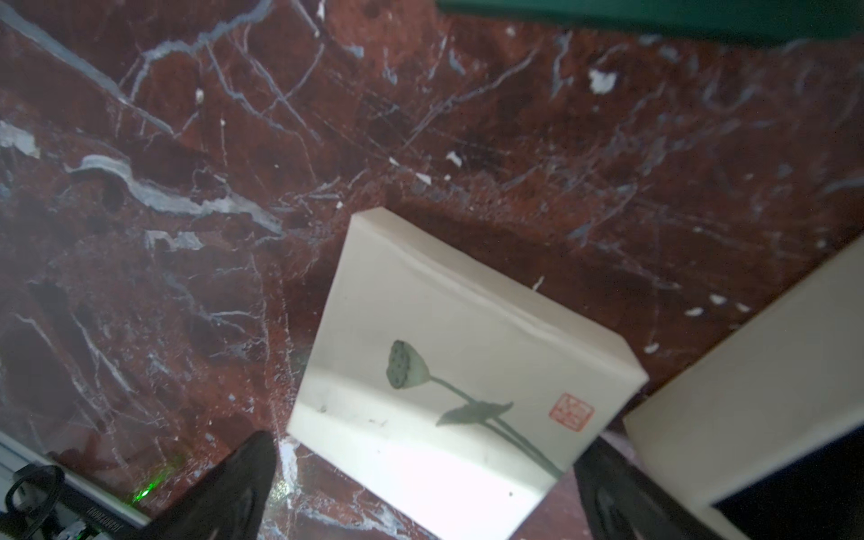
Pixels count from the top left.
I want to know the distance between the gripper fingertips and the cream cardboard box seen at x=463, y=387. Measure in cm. around 2.2 cm
